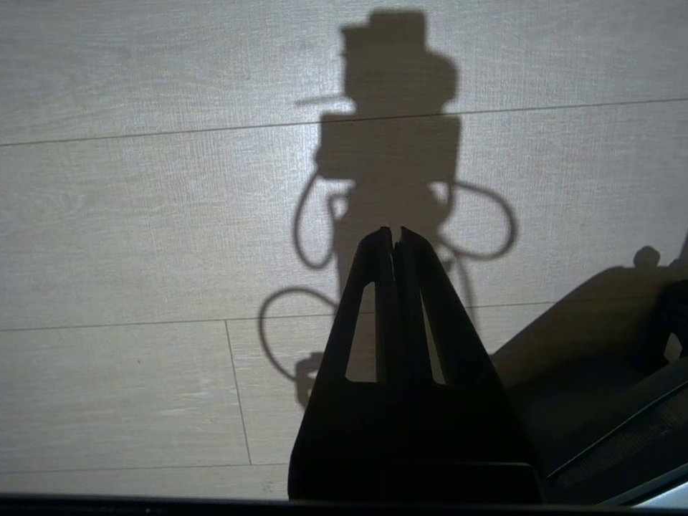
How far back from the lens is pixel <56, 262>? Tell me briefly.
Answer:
0.493 m from the camera.
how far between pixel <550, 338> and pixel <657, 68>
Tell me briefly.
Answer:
0.277 m or so.
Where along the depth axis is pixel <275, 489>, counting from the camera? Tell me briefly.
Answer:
Maybe 0.579 m.
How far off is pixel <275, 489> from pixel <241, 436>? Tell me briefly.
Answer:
Close to 0.088 m.
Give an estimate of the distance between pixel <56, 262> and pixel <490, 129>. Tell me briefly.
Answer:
approx 0.461 m
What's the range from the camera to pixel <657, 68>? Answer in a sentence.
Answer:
The depth is 0.410 m.
